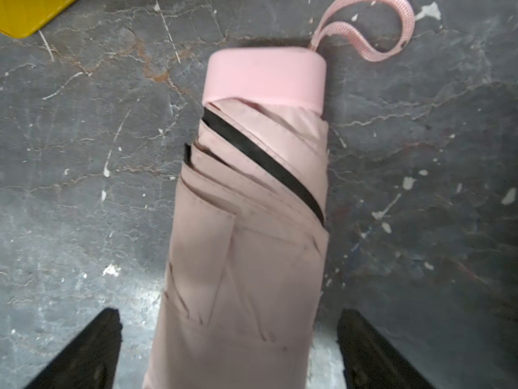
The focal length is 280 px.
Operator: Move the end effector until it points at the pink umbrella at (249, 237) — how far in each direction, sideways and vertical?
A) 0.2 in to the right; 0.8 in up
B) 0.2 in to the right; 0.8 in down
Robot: A) 0.2 in to the right; 0.8 in up
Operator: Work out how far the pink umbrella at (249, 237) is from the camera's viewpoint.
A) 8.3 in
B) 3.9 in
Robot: B) 3.9 in
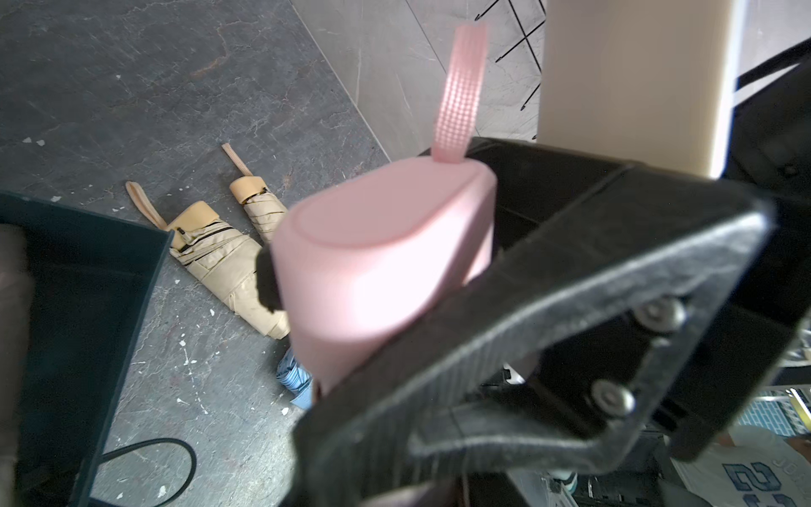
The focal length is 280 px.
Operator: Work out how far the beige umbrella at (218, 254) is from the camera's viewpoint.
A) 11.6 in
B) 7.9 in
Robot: A) 11.6 in
